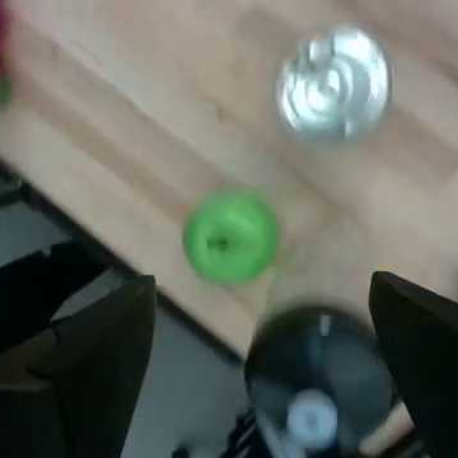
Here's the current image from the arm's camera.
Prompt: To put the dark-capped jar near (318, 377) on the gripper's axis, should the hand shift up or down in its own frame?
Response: The gripper should go down.

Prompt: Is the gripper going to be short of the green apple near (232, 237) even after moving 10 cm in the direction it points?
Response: Yes

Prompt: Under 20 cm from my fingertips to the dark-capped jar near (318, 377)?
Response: Yes

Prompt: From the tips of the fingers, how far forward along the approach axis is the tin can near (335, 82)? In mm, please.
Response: Roughly 219 mm ahead of the tips.

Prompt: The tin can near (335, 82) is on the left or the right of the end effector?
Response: From what I can see, right.

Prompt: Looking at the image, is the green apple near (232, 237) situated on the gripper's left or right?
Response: Left, I think.

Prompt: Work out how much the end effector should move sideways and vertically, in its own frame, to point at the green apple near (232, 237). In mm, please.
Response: Move 12 mm to the left and 64 mm down.

